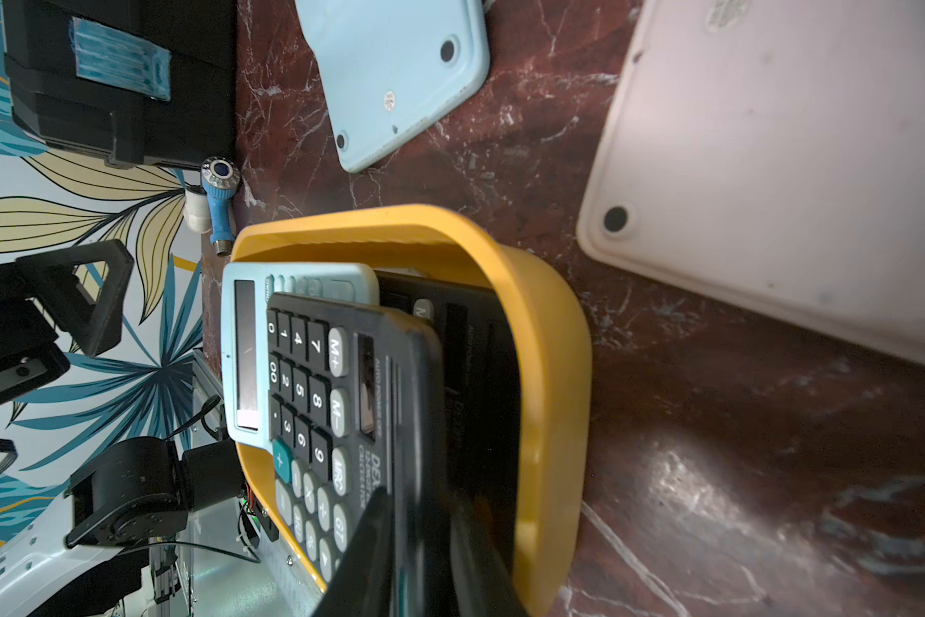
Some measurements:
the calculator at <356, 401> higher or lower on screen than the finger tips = Higher
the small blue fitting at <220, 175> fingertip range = 42.8 centimeters
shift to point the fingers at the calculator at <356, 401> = Left by 2.2 centimeters, up by 0.4 centimeters
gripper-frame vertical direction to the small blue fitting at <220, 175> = Up
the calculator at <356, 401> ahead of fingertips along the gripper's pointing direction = 3.6 centimeters
